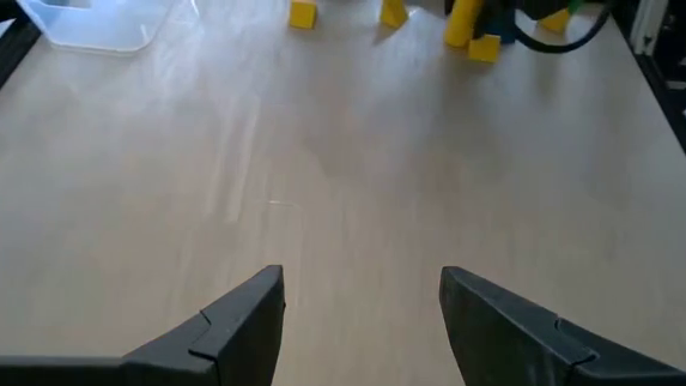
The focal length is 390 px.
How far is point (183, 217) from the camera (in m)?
0.331
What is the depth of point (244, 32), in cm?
46.2
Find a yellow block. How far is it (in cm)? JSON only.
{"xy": [485, 46], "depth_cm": 44.6}
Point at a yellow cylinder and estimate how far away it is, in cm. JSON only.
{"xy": [459, 31], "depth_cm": 45.1}
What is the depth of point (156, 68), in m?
0.425
